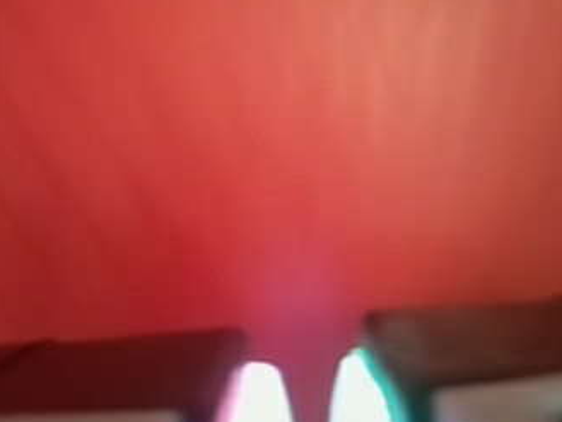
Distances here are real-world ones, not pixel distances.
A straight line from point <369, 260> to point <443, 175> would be 0.6 inches long.
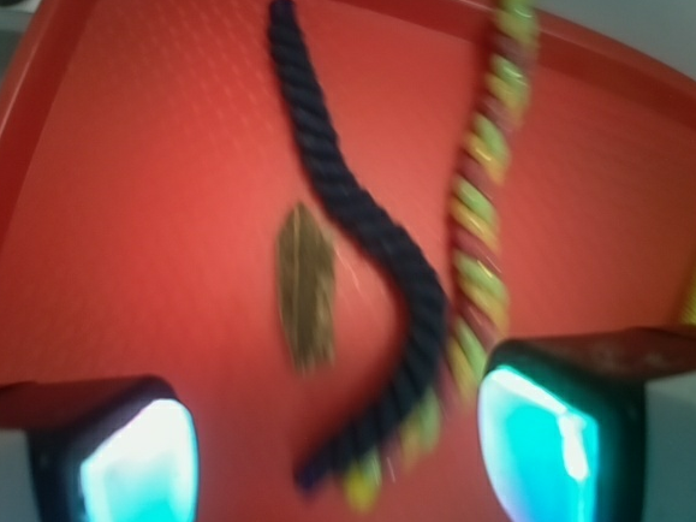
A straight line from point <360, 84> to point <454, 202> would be 2.6 inches long.
